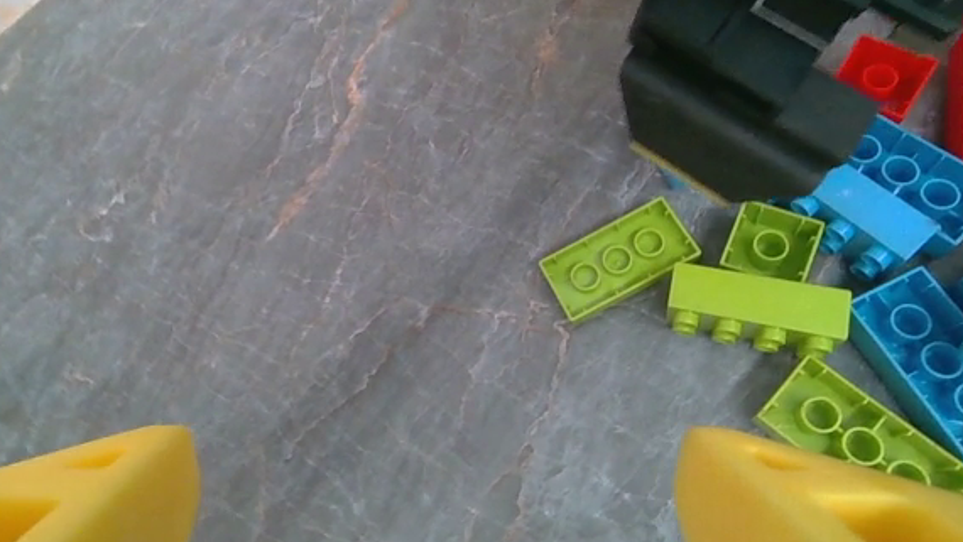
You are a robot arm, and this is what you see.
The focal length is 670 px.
<question>With the photo rotated by two full turns, is the lime green lego at pixel (627, 255) to the right or left of the clamped lime brick at pixel (774, 242)?</question>
<answer>Left.</answer>
<question>Would it be wrong to deny that the clamped lime brick at pixel (774, 242) is to the left of the lime green lego at pixel (627, 255), from the camera's perspective?</question>
<answer>No.</answer>
